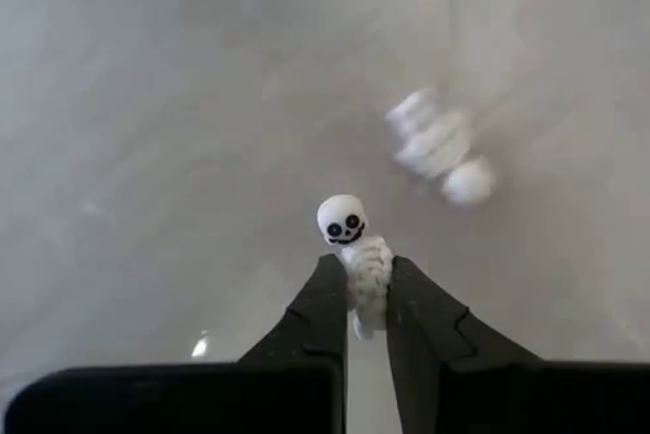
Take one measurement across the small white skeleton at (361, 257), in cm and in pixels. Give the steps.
Actual size ≈ 3.4 cm
Edges: (340, 195), (385, 327)
Size in the image = √((385 − 340)² + (327 − 195)²) = 139 px
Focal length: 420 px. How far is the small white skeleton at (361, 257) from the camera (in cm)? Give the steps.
Depth = focal length × actual size / size in the image = 420 × 3.4 / 139 = 10.3 cm
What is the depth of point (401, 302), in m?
0.09
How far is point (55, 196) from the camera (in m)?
0.13
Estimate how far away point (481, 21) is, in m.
0.12
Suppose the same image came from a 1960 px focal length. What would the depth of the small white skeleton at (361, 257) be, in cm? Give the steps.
Depth = focal length × actual size / size in the image = 1960 × 3.4 / 139 = 47.9 cm
